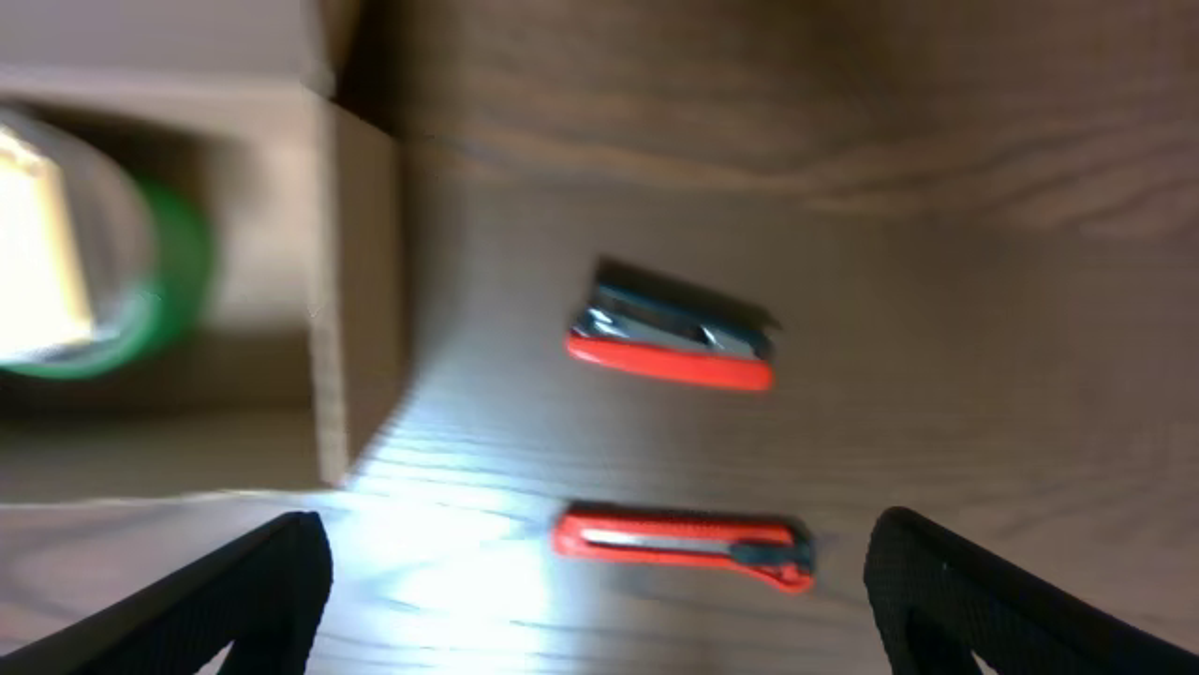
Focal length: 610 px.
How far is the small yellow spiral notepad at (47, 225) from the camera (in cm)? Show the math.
Real size ≈ 6.2 cm
Edges: (47, 158), (47, 347)
Size in pixels = 347 - 158 = 189 px
Depth = focal length * real size / size in pixels = 610 * 6.2 / 189 = 20.0 cm
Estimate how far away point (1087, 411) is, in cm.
34.5
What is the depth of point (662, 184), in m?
0.30
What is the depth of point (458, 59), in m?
0.28
